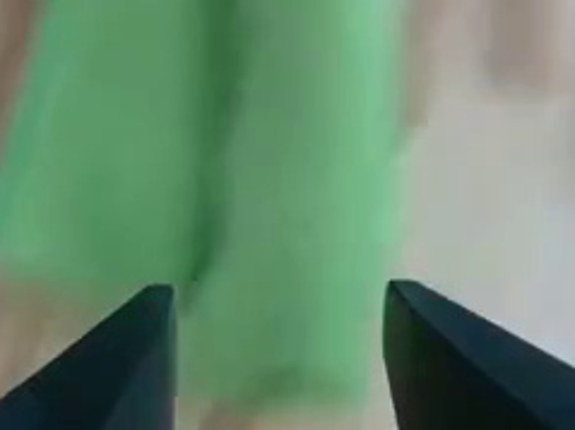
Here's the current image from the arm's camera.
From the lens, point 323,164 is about 220 mm away.
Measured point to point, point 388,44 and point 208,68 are 58 mm apart.
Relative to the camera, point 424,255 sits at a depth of 227 mm.
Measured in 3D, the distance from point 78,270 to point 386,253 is 86 mm.
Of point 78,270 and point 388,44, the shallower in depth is point 78,270.
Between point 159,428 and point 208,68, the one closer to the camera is point 159,428.
